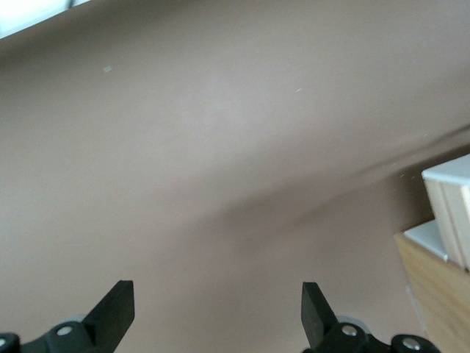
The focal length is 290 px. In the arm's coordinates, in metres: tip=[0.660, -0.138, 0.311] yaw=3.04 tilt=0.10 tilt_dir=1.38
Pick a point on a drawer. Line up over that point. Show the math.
Drawer: at (452, 214)
Where the gripper would land: (232, 182)
Error right in the image ≈ 0.287 m
Error up in the image ≈ -0.026 m
Image right, in the arm's axes = (cos(yaw), sin(yaw)) = (cos(3.04), sin(3.04)) = (-0.995, 0.101)
Image up, in the arm's axes = (-sin(yaw), cos(yaw)) = (-0.101, -0.995)
Move = error right × image right + error up × image up = 0.287 × (-0.995, 0.101) + (-0.026) × (-0.101, -0.995) = (-0.283, 0.055) m
New position = tip + move = (0.660, -0.138) + (-0.283, 0.055) = (0.377, -0.083) m
Distance to move = √((-0.283)² + 0.055²) = 0.288 m
Lined up to begin with (within 0.02 m)? 0.288 ≥ 0.02, so no
